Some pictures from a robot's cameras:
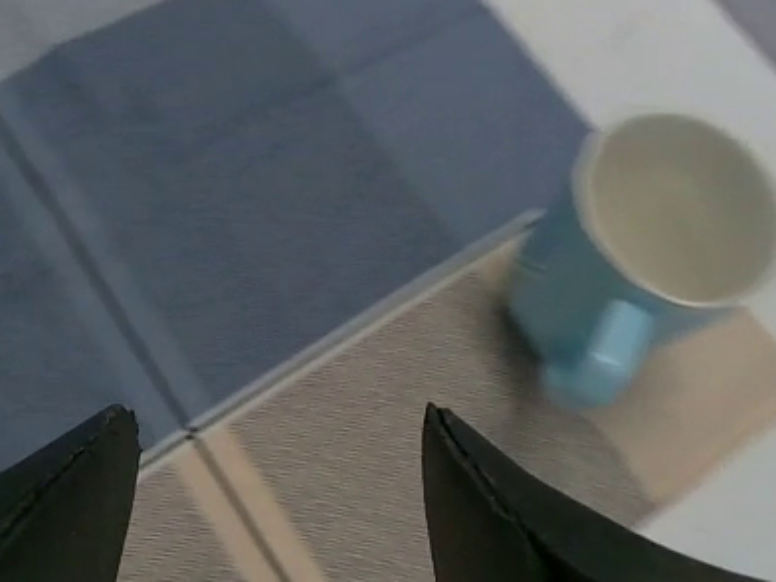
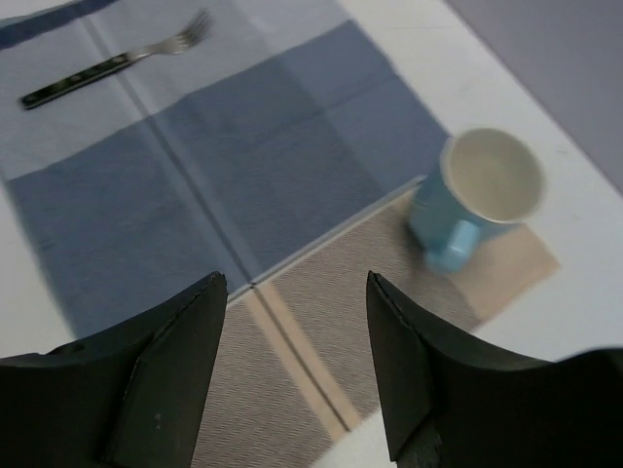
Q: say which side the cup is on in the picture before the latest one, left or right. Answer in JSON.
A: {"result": "right"}
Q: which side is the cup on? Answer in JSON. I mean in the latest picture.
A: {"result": "right"}
